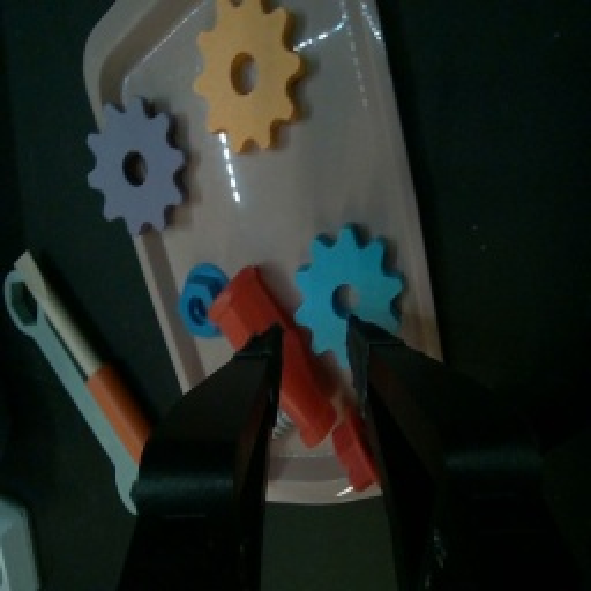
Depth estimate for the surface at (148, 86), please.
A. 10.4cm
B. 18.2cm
B

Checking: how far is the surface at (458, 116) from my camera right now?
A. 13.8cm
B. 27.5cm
A

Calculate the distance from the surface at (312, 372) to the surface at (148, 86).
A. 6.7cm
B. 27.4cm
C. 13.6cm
C

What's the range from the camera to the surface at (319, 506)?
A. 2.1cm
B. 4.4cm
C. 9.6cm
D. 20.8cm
D

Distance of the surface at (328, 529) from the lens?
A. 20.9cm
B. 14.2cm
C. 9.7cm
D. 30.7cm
A

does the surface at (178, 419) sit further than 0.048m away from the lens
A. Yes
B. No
A

